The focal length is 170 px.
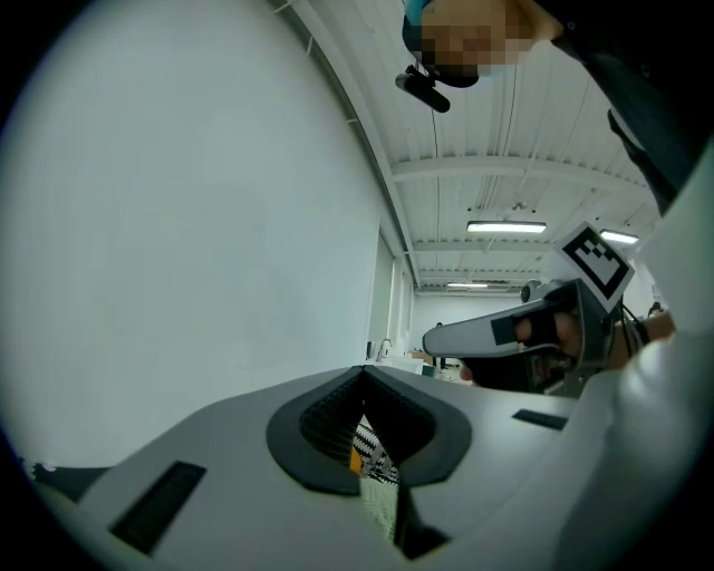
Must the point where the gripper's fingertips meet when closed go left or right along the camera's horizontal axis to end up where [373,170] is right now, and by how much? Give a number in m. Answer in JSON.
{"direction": "right", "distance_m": 0.127}

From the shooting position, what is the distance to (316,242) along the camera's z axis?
0.858 m

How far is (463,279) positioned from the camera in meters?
4.482

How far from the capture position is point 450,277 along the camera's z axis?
453.8 centimetres

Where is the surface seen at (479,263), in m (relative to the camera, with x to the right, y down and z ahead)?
(3.036, -0.526, 3.810)

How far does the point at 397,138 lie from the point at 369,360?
226.6 centimetres

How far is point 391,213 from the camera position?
237.2 cm

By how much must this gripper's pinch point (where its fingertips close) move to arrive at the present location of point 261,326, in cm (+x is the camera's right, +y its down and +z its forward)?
(-37.4, 10.2, 44.6)

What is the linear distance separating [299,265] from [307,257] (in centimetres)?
7.4

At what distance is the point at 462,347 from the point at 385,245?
2837mm

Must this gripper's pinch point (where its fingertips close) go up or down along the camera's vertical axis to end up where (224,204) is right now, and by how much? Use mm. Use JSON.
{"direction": "up", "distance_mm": 302}

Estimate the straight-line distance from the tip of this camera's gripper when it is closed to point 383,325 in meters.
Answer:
2.799

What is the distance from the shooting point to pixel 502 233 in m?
2.482

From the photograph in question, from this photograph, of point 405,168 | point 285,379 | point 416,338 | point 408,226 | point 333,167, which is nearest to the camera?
point 285,379

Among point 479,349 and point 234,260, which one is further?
point 234,260

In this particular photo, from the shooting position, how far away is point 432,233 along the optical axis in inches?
117.89

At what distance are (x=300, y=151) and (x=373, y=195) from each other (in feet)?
3.695

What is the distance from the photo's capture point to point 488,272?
412.3 centimetres

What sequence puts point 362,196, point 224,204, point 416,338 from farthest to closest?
point 416,338 → point 362,196 → point 224,204

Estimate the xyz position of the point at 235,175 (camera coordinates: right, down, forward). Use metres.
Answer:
(-0.420, -0.364, 0.427)

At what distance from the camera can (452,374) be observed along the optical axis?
4.050m

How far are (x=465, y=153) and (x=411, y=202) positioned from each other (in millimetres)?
1034

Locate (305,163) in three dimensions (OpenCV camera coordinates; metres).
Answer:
(-0.290, -0.624, 0.734)

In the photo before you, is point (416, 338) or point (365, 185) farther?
point (416, 338)

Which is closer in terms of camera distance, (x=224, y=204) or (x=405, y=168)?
(x=224, y=204)

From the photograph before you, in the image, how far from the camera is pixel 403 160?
160.3 centimetres

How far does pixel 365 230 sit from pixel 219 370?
55.86 inches
